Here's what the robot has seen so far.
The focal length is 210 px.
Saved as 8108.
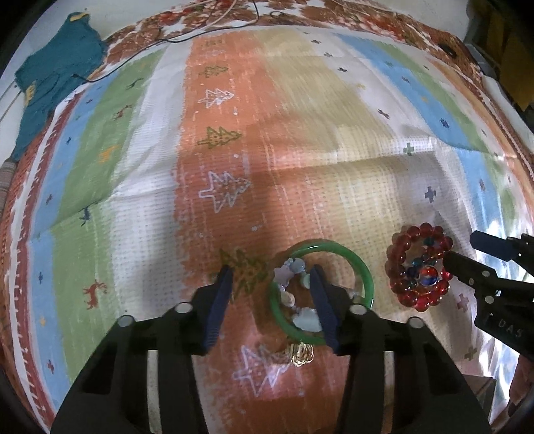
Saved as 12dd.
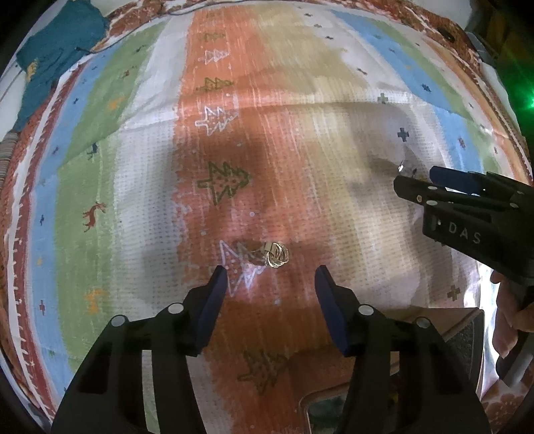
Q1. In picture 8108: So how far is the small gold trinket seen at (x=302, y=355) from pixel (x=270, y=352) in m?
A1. 0.021 metres

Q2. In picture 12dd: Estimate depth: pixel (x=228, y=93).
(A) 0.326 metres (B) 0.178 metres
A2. (B) 0.178 metres

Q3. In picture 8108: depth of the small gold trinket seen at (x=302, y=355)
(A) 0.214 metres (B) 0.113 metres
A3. (B) 0.113 metres

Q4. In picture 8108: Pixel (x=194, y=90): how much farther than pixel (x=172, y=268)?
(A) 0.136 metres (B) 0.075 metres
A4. (B) 0.075 metres

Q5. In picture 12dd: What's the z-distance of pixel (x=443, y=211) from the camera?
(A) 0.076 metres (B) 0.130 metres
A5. (A) 0.076 metres

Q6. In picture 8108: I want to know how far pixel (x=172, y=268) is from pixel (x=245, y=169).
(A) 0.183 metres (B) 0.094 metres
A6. (B) 0.094 metres

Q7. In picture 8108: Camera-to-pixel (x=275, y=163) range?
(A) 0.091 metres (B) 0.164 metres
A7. (B) 0.164 metres

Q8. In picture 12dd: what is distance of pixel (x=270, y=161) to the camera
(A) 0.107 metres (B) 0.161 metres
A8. (B) 0.161 metres

